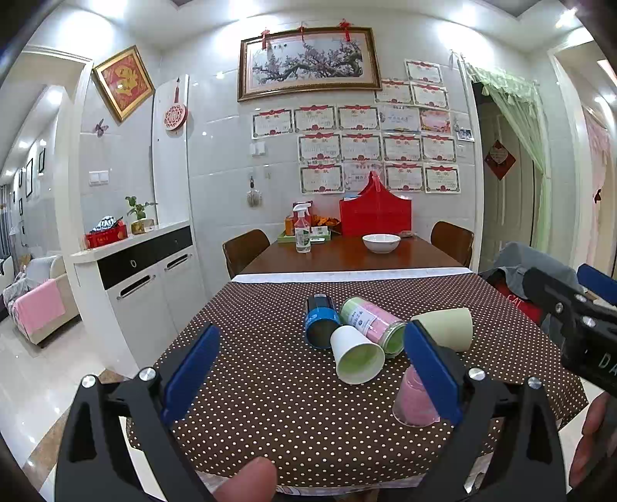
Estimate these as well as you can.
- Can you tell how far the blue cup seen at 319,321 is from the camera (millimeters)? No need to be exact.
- Approx. 401 mm.
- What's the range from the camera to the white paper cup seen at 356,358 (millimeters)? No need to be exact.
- Approx. 339 mm.
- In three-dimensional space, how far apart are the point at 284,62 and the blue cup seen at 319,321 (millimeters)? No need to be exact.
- Approx. 1693 mm.
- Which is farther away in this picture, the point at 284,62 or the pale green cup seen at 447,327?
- The point at 284,62.
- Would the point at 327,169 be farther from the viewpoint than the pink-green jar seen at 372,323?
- Yes.
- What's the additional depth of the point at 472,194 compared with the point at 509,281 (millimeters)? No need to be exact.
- Approx. 724 mm.
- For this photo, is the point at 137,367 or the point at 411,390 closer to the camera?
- The point at 411,390.
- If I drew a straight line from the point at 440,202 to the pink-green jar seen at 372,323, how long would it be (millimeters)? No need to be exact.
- Approx. 1392 mm.
